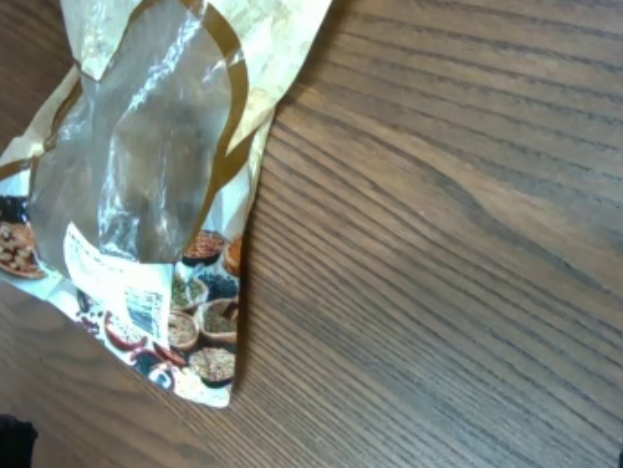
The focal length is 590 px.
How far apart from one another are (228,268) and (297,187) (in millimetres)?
40

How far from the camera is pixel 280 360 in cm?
23.0

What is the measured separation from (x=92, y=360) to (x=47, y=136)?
115 mm

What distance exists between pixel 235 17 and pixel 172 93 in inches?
1.23

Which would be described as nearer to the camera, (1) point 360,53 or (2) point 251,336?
(1) point 360,53

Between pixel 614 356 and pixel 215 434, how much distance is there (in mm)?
169

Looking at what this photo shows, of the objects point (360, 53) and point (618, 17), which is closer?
point (618, 17)

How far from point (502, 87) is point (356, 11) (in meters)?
0.056

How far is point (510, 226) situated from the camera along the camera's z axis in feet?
0.558

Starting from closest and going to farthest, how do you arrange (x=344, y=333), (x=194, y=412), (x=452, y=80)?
(x=452, y=80)
(x=344, y=333)
(x=194, y=412)

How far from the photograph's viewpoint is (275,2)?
0.580 ft

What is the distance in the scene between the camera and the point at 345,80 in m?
0.196

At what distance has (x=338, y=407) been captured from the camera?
21.6cm

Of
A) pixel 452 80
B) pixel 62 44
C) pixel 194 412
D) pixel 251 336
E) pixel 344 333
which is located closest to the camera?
pixel 452 80

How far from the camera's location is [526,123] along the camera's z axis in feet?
0.537

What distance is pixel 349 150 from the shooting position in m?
0.199

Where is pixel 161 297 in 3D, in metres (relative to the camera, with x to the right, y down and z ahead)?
(-0.053, 0.023, 0.214)

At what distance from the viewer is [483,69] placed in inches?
6.66

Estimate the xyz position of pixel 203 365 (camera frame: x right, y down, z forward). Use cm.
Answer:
(-4.1, 5.1, 22.8)

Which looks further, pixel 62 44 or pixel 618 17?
pixel 62 44

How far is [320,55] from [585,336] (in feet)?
0.405

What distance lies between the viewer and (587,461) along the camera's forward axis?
16.5 cm

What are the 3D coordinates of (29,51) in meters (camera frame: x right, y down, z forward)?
(-0.142, -0.092, 0.302)
